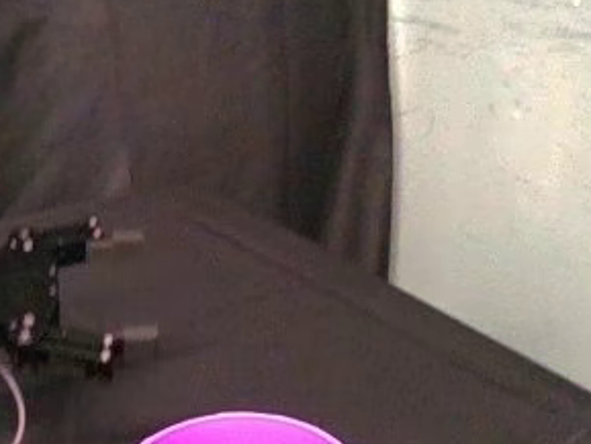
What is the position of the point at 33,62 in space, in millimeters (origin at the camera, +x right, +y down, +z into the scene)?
(-269, -164, 822)

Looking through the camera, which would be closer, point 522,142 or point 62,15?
point 62,15

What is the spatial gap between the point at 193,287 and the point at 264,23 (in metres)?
0.385

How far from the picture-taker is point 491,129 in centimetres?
93.7

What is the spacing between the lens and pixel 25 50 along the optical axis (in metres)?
0.815

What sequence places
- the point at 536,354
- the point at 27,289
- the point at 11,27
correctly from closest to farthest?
the point at 27,289 < the point at 11,27 < the point at 536,354

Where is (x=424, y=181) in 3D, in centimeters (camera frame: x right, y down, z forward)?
(15.7, -4.8, 105.1)

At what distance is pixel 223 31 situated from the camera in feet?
3.010

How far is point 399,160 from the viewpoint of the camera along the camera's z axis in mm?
1077

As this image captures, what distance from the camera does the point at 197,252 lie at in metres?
0.744

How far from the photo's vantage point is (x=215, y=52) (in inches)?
36.25

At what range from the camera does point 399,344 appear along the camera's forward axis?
1.922 feet

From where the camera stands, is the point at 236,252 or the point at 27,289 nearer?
the point at 27,289

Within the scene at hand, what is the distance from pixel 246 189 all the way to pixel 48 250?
0.562 m

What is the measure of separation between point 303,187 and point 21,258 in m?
0.630

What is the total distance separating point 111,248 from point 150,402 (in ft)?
0.369

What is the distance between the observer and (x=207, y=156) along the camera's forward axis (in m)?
0.955

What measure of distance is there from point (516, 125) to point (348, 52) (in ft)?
0.741

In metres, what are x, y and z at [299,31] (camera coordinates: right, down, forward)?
(0.001, -0.216, 0.968)

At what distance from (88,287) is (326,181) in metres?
0.445

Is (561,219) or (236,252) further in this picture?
(561,219)

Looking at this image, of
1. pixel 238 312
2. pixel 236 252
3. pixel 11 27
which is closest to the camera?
pixel 238 312

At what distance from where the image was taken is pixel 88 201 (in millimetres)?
896
